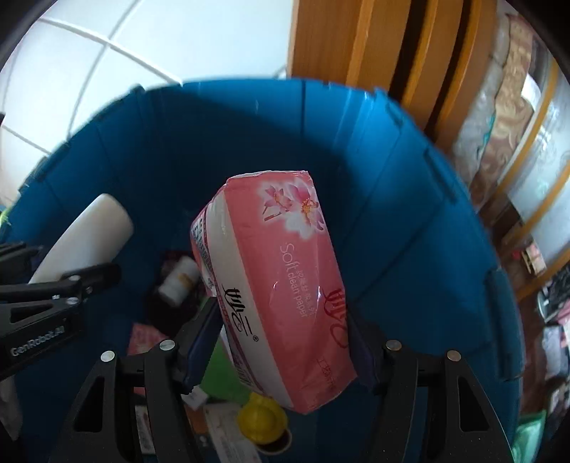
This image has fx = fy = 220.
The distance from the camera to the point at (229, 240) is 3.6 inches.
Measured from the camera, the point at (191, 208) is 15.7 inches away.
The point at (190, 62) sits 12.9 inches from the camera.
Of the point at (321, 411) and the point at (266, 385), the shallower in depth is the point at (266, 385).
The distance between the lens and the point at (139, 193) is 10.0 inches.
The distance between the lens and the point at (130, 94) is 7.3 inches.
